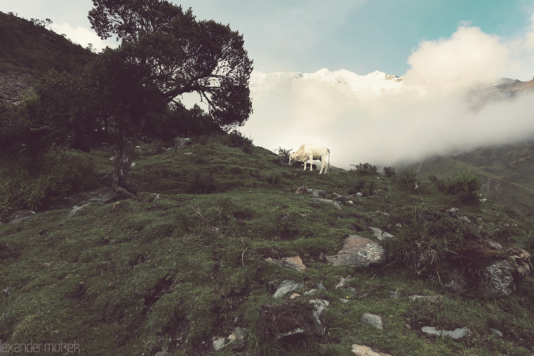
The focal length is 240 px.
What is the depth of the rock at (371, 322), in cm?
392.2
